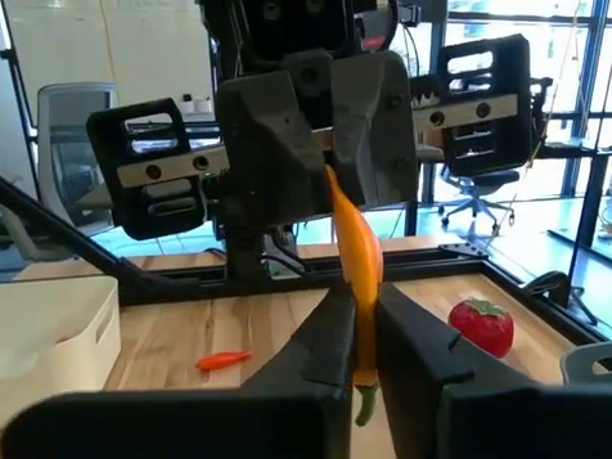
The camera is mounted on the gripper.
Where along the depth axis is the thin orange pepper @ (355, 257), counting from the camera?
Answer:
100 millimeters.
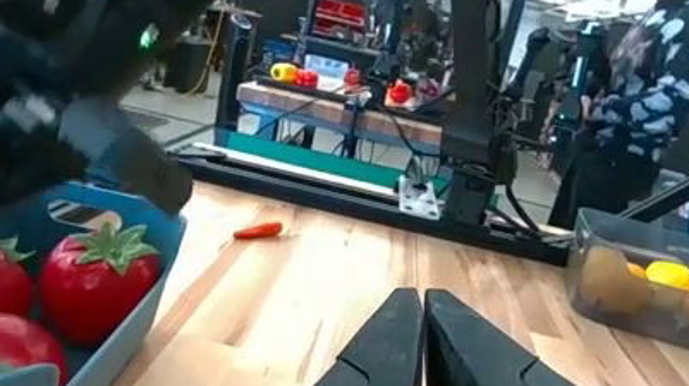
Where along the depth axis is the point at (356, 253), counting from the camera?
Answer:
576 millimeters.
